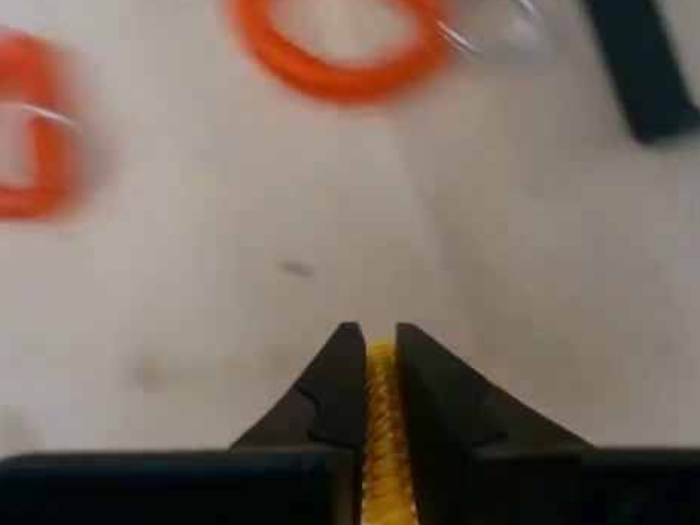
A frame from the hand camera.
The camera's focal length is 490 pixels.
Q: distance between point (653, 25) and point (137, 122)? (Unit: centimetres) around 14.4 cm
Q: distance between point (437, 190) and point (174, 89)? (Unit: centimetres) around 8.2 cm
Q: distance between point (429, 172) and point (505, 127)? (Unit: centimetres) around 2.4 cm
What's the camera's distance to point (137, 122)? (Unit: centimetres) around 14.4 cm
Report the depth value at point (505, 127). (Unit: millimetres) around 137 mm
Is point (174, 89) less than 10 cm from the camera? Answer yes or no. no
